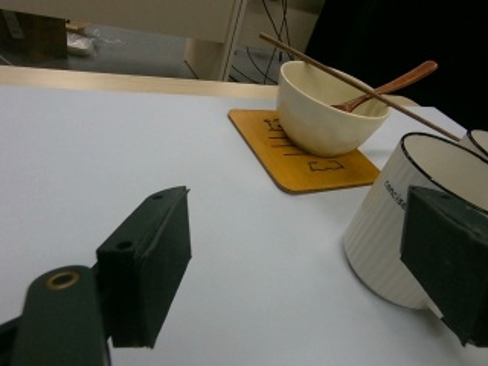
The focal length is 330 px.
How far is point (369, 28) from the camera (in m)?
1.407
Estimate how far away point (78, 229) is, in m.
0.200
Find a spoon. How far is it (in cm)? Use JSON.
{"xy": [427, 66], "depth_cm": 37.0}
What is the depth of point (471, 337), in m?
0.071
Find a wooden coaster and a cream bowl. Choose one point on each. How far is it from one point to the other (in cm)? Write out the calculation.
Wooden coaster: at (304, 173), depth: about 31.8 cm
Cream bowl: at (330, 131), depth: about 31.0 cm
Difference across the image: about 4.5 cm
Depth difference = 31.8 - 31.0 = 0.8 cm
Straight-line distance = sqrt(difference across the image^2 + depth difference^2) = sqrt(4.5^2 + 0.8^2) = 4.6 cm
